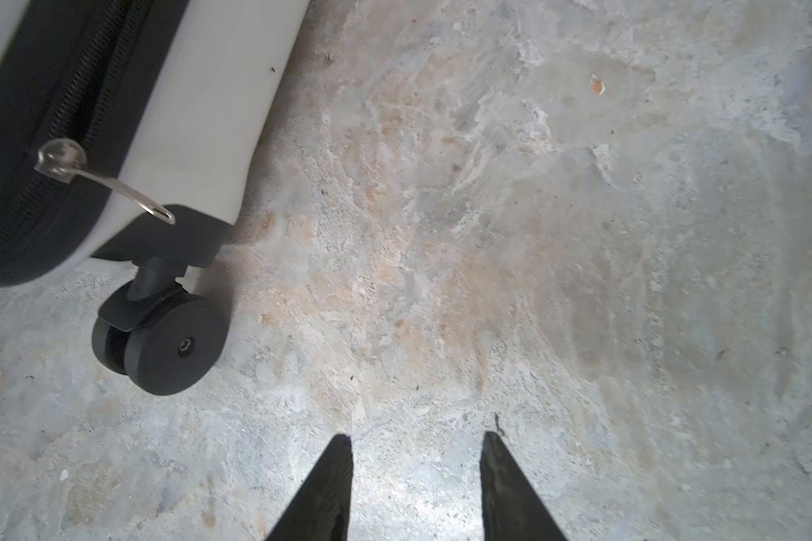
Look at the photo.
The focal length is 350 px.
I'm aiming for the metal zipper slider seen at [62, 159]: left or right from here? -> Left
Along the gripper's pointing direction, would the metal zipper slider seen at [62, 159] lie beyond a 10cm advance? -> Nope
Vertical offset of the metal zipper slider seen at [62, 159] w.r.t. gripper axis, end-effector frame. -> Up 6.1cm
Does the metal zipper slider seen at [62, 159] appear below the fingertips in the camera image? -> Nope
